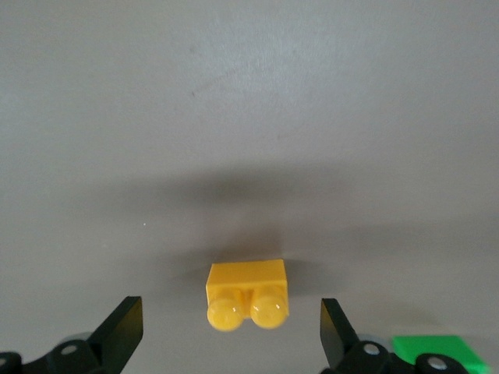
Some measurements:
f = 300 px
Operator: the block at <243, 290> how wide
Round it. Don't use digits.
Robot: Six centimetres.
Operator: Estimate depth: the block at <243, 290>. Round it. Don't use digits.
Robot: Twenty-three centimetres.
